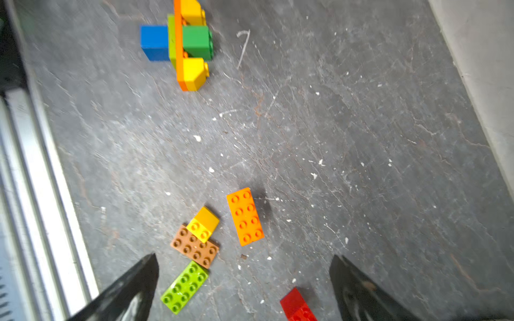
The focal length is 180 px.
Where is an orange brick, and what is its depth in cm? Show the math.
Position in the image: (245, 216)
Edge pixels: (233, 220), (257, 213)
Apparent size = √((257 - 233)² + (220 - 213)²) = 25 px
Real size ≈ 3.3 cm
Distance from the camera = focal length · real size / apparent size = 180 · 3.3 / 25 = 23.8 cm
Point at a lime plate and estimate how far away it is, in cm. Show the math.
Position in the image: (185, 286)
Edge pixels: (175, 279), (194, 294)
Apparent size = √((194 - 175)² + (294 - 279)²) = 24 px
Real size ≈ 3.3 cm
Distance from the camera = focal length · real size / apparent size = 180 · 3.3 / 24 = 24.8 cm
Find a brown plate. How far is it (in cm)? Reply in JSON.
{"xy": [195, 247], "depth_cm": 25.9}
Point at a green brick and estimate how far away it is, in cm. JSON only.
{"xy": [195, 41], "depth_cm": 26.1}
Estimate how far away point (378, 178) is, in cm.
31.3
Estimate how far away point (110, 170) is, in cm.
26.4
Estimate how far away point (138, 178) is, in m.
0.268
